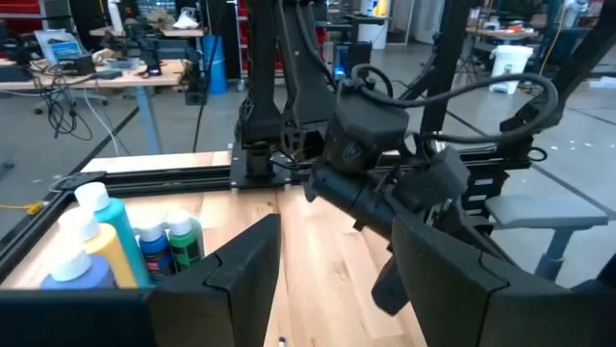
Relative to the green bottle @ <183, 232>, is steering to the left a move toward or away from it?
toward
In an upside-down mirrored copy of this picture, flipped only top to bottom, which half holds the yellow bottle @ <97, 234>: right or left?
left
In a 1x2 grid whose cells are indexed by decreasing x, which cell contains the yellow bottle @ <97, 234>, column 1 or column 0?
column 1
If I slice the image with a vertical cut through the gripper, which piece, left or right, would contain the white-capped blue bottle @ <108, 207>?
left
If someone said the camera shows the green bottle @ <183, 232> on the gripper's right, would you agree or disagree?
disagree
